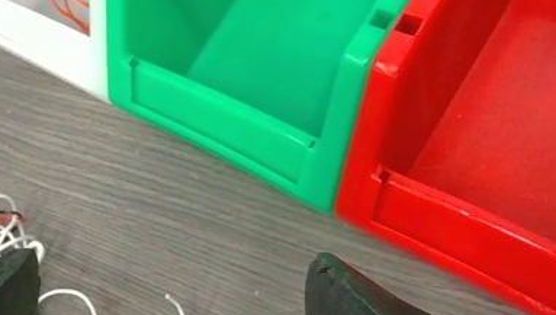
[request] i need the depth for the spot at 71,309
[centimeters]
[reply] Approx. 28.9 cm.
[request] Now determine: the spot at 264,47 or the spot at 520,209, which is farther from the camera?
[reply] The spot at 264,47.
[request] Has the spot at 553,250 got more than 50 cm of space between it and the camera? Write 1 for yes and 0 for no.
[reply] 0
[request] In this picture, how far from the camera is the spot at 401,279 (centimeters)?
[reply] Approx. 26.1 cm.
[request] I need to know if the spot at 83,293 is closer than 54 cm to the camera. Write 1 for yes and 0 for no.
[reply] 1
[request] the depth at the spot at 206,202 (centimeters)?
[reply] Approx. 29.4 cm.
